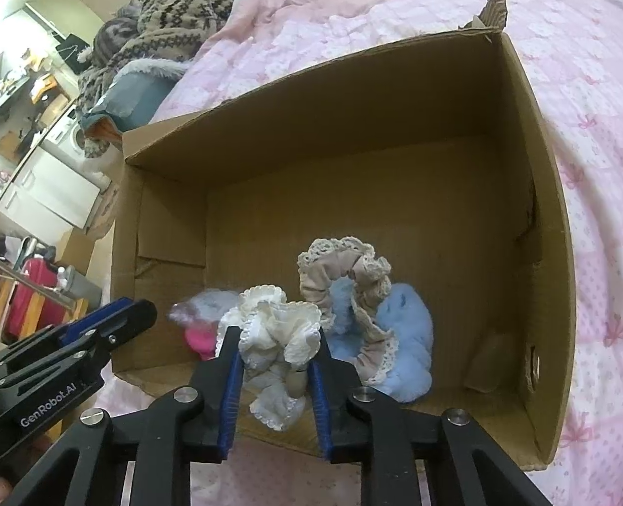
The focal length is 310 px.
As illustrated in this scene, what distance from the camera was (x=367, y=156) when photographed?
229 millimetres

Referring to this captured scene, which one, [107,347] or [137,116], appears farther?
[137,116]

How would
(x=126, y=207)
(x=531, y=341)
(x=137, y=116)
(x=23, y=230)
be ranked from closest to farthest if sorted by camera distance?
1. (x=531, y=341)
2. (x=126, y=207)
3. (x=137, y=116)
4. (x=23, y=230)

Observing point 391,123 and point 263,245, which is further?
point 263,245

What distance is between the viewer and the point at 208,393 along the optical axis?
80 millimetres

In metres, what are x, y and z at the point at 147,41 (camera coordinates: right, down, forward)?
(-0.358, -0.495, 0.511)

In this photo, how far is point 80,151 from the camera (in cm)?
211.8

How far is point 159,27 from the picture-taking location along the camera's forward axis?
0.59m

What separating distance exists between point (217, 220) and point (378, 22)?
0.54 metres

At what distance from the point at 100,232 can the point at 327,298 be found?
2.39 m

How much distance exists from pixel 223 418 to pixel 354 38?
0.66 m

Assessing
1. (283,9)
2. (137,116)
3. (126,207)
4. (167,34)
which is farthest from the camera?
(283,9)

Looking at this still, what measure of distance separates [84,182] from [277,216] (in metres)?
2.86

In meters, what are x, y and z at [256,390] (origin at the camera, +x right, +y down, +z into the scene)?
(-0.022, 0.058, 0.121)

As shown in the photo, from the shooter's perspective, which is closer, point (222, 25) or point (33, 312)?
point (222, 25)

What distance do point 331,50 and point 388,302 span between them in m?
0.54

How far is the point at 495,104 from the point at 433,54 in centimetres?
5.7

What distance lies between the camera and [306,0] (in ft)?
2.82

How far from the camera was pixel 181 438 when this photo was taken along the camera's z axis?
6.0 cm

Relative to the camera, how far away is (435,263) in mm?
195

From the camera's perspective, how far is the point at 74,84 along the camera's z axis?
2.03 meters

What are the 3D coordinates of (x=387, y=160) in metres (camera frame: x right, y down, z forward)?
(0.058, -0.069, 0.221)

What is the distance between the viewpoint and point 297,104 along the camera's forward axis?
16.8 cm
